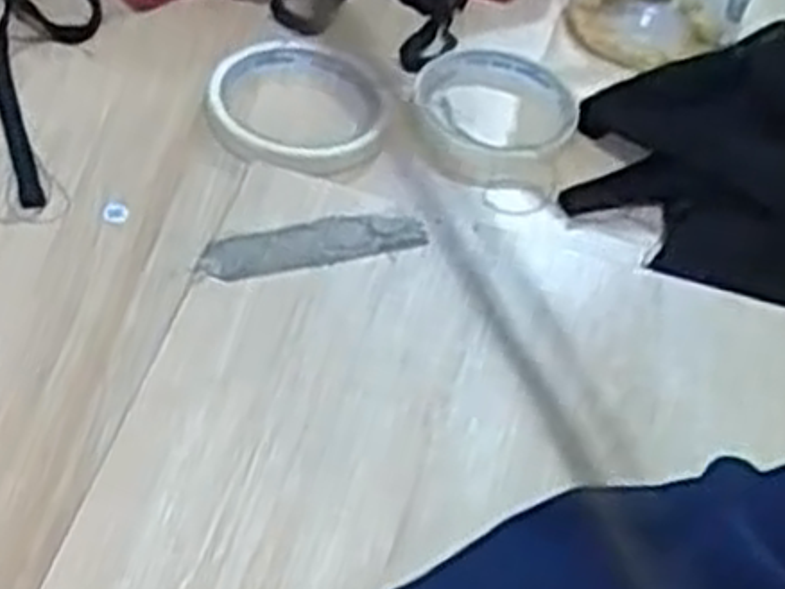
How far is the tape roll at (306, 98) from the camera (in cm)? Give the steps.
Edges: (204, 107), (383, 107)
True size ≈ 9.3 cm
Size in the image = 383 − 204 = 179 px
Focal length ≈ 1290 px
Depth = focal length × true size ÷ size in the image = 1290 × 9.3 ÷ 179 = 67.0 cm
